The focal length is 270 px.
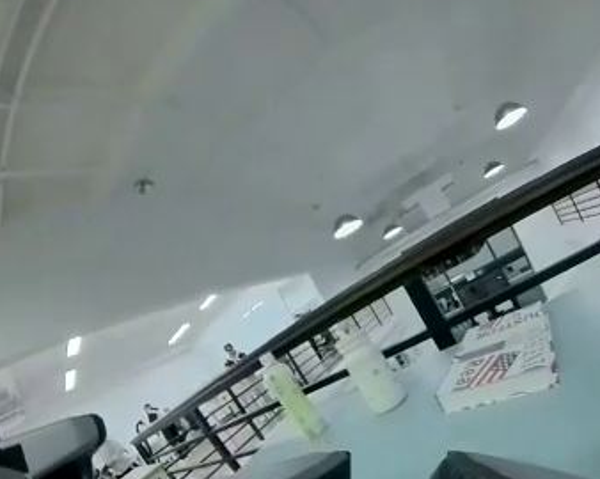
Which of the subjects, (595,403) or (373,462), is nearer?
(595,403)

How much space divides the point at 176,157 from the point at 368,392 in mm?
3814

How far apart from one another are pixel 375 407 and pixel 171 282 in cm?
381.6

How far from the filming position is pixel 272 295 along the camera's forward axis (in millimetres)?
7165

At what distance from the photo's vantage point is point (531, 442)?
0.141 meters

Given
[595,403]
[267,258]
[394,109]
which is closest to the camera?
[595,403]

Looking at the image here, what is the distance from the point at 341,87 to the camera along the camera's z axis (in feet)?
12.274

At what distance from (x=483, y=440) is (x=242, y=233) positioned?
15.981 feet

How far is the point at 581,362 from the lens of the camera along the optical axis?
0.609 ft

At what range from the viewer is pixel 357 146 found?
503.2 cm

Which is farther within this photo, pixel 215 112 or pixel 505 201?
pixel 215 112

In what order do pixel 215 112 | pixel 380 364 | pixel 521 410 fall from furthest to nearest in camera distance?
pixel 215 112 → pixel 380 364 → pixel 521 410

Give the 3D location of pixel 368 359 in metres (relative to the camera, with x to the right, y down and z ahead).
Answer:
(0.117, 0.216, 0.445)

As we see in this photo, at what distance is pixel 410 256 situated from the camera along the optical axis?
0.688m

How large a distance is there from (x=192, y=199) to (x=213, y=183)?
0.385 metres

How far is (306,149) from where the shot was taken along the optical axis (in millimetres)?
4655

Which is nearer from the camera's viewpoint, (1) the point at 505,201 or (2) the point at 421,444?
(2) the point at 421,444

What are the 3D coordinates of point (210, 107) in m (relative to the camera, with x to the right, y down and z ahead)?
(-1.066, -1.522, 3.237)

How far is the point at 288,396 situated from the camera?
1.771 ft

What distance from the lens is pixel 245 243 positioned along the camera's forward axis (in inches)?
193.78

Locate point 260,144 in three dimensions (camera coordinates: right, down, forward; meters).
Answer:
(-0.602, -1.368, 4.137)

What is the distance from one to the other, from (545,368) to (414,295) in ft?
1.646

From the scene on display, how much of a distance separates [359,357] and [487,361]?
232mm
